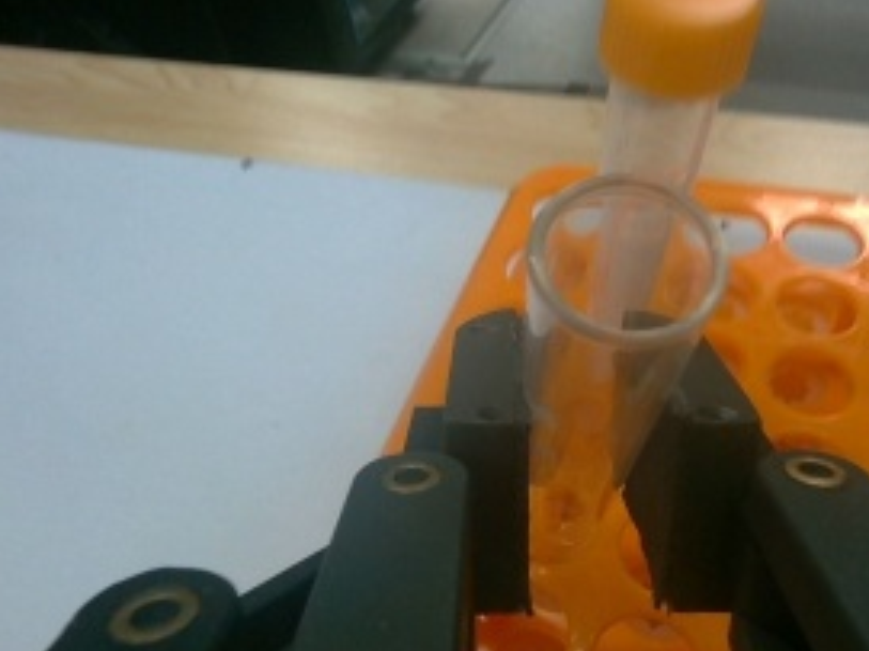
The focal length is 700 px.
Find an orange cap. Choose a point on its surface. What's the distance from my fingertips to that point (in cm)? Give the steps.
Where the fingertips would meet: at (576, 431), depth ≈ 11.2 cm
Orange cap: at (674, 43), depth ≈ 9.0 cm
Ahead = object depth − fingertip depth = 9.0 − 11.2 = -2.2 cm
Right of the fingertips ≈ 1.1 cm
Down from the fingertips ≈ -5.2 cm
Distance = √(ahead² + right² + down²) = √((-2.2)² + 1.1² + (-5.2)²) = 5.8 cm
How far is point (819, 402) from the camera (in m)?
0.15
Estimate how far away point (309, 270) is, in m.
0.26
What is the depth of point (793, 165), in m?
0.30
